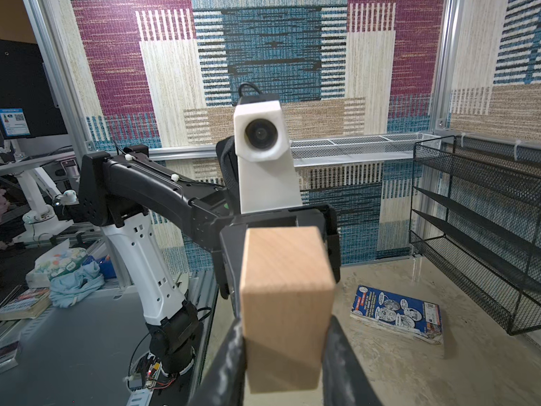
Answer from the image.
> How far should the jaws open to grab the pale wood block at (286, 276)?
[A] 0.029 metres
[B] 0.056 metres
A
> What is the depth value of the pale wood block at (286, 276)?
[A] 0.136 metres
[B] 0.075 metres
B
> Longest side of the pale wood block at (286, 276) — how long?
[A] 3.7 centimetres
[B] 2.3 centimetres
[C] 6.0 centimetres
C
